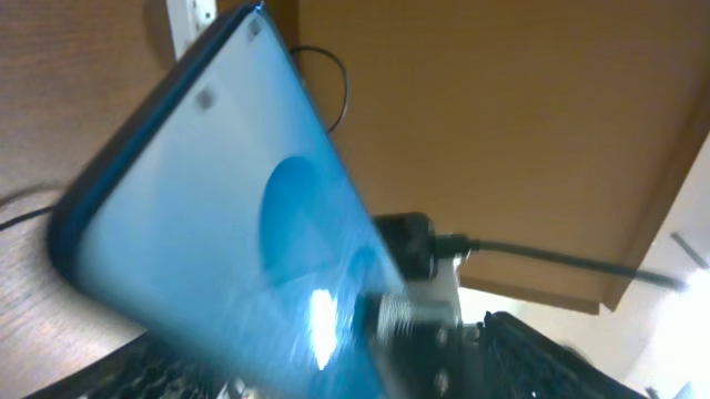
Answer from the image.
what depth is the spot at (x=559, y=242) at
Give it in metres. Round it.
0.83 metres
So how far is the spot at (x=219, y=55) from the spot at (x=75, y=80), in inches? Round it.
12 inches
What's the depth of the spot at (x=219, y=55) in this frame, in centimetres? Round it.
7 centimetres
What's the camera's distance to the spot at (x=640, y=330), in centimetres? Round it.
255 centimetres
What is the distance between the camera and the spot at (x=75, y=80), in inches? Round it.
11 inches
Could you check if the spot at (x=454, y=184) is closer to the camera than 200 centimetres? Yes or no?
yes
